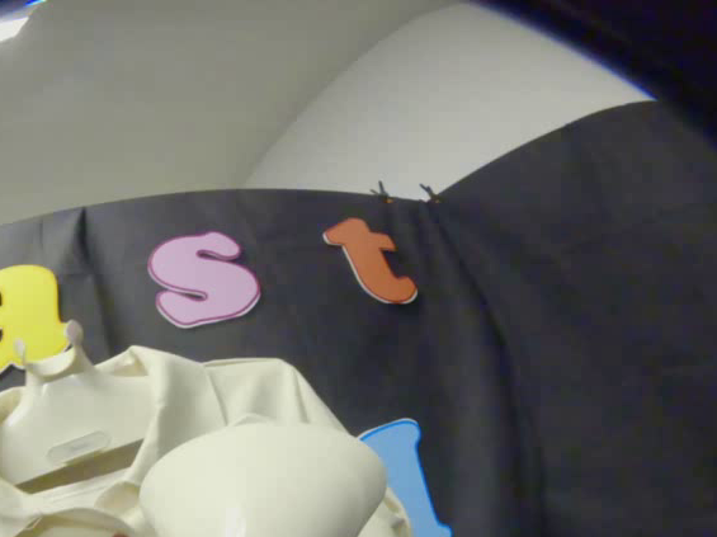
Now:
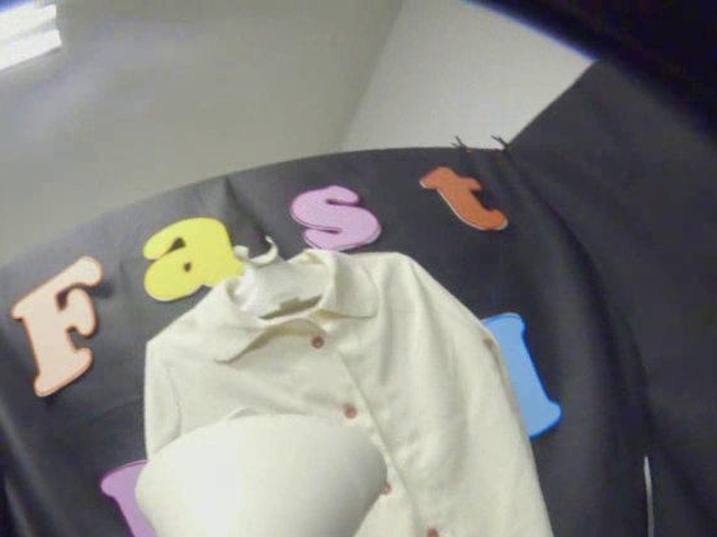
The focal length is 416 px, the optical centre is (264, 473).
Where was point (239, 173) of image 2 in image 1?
[102, 206]
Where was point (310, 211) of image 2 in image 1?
[173, 266]
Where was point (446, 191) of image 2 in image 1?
[351, 249]
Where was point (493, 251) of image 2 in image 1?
[393, 330]
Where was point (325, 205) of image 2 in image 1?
[195, 258]
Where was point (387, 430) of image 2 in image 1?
out of view
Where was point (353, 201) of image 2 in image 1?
[232, 255]
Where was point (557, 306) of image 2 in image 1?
[460, 403]
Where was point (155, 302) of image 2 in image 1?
out of view
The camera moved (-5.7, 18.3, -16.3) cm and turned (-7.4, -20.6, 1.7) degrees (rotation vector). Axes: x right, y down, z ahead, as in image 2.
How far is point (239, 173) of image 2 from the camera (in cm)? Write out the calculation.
Match in image 1: (102, 206)
Lens distortion: too large to triangulate
Estimated depth ~ 79.5 cm
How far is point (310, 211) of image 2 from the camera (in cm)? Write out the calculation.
Match in image 1: (173, 266)
Lens distortion: too large to triangulate
Estimated depth ~ 77.6 cm
